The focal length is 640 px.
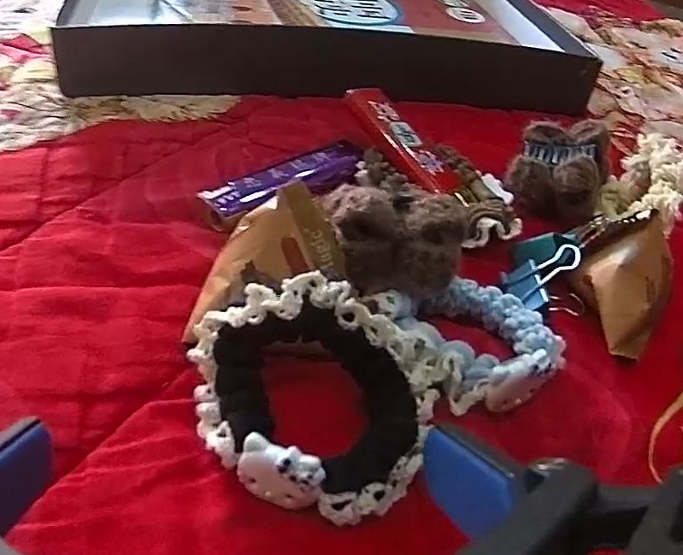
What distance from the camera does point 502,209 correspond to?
9.90 inches

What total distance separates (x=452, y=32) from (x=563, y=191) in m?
0.218

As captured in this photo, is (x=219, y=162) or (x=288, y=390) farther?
(x=219, y=162)

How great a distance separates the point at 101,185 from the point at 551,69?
0.851 feet

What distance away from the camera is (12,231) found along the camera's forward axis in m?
0.224

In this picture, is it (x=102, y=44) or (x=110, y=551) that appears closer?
(x=110, y=551)

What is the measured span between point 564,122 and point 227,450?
0.297 metres

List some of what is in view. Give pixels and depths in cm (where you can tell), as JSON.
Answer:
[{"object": "shallow black box", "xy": [320, 60], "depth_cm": 31.9}, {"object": "red packet", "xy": [401, 141], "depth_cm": 27.3}, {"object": "purple bar", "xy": [277, 180]}, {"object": "cat charm", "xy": [280, 473], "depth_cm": 15.3}, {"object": "light blue scrunchie", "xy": [499, 342]}]

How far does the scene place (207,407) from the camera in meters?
0.170

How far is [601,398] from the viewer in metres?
0.203

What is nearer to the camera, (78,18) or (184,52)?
(184,52)

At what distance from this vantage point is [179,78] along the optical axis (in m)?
0.311

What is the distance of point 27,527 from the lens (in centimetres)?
14.1

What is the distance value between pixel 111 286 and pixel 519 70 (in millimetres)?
259

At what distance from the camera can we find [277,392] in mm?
187

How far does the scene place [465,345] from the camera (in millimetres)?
190

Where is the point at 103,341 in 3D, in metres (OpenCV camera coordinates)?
(-0.075, 0.021, 0.191)

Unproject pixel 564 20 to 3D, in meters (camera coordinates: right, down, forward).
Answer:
(0.209, -0.229, 0.520)
